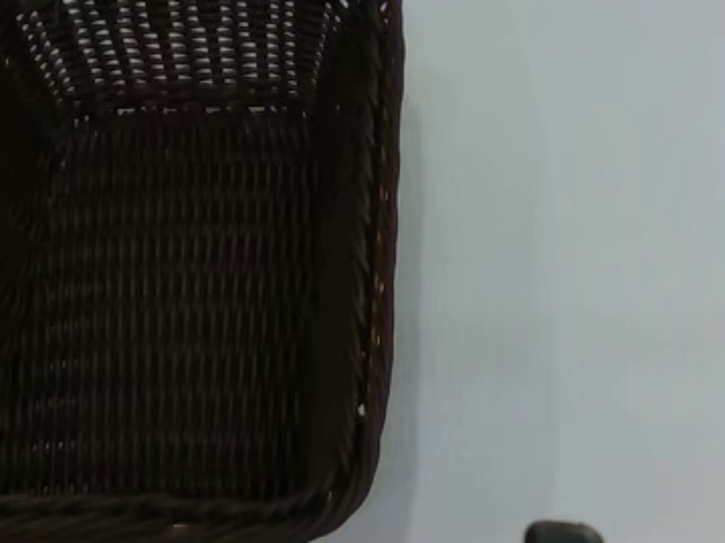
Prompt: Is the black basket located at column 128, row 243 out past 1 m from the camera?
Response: No

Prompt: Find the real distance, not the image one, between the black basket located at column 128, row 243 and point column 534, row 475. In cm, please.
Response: Estimated: 23 cm.

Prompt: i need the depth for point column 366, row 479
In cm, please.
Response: Around 44 cm.

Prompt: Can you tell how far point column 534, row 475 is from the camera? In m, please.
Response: 0.54 m or so.

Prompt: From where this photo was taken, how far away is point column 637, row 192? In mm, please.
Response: Depth: 629 mm.

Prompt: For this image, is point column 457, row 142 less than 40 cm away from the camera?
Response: No

